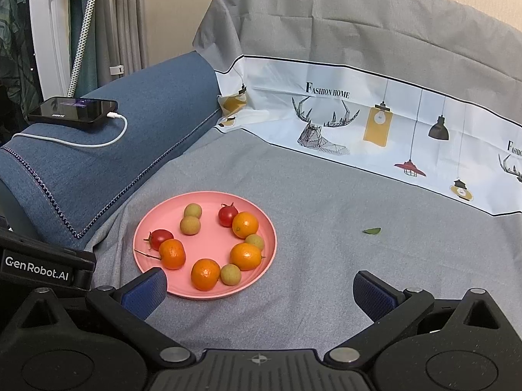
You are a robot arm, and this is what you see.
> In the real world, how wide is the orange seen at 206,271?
3.4 centimeters
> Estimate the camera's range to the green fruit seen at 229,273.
34.6 centimeters
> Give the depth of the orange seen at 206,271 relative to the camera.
33.1 centimeters
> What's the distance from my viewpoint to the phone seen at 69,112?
35.5 centimeters
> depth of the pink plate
40.9 centimeters
